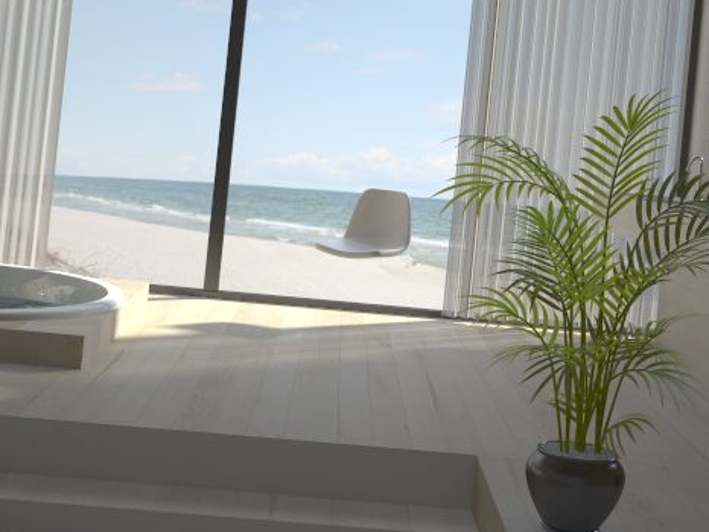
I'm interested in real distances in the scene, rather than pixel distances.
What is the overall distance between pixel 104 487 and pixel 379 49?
44.4ft

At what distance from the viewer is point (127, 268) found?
56.8ft

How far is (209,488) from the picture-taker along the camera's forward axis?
4315mm

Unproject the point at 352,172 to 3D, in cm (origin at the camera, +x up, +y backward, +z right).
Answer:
(121, -1747, -3)

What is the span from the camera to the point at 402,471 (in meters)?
4.31

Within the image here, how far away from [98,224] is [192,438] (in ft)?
43.3

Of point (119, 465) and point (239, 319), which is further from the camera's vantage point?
point (239, 319)

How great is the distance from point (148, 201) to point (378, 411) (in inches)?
504

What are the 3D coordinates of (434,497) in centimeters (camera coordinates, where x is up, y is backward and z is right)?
(-72, -432, 25)

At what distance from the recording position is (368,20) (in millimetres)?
17256

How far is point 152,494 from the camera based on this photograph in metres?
4.20

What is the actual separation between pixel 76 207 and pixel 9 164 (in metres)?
10.1

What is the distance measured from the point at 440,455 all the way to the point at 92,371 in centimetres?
147

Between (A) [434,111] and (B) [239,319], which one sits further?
(A) [434,111]

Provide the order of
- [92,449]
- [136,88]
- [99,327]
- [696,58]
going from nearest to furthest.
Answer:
[92,449], [99,327], [696,58], [136,88]

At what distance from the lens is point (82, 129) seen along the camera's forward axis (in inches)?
667

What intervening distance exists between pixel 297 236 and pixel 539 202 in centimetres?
1057

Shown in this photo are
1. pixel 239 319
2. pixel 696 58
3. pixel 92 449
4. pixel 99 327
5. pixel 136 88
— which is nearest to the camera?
pixel 92 449

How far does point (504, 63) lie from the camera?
704 centimetres

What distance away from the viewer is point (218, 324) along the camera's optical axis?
6.42 m

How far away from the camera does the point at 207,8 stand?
1711 centimetres

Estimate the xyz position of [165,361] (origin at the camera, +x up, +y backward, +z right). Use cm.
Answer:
(-36, -541, -74)
